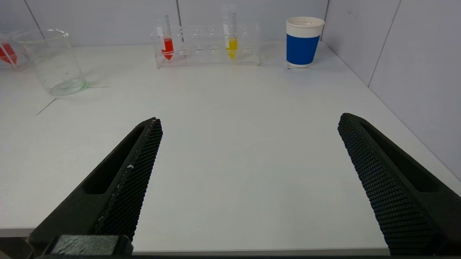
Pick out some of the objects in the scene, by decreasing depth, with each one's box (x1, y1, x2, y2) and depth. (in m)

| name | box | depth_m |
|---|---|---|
| clear test tube rack | [151, 24, 260, 68] | 0.631 |
| tube with red liquid | [157, 14, 174, 60] | 0.512 |
| tube with yellow liquid | [223, 4, 238, 59] | 0.493 |
| blue and white paper cup | [286, 17, 325, 68] | 0.466 |
| clear plastic cup | [14, 29, 88, 96] | 0.425 |

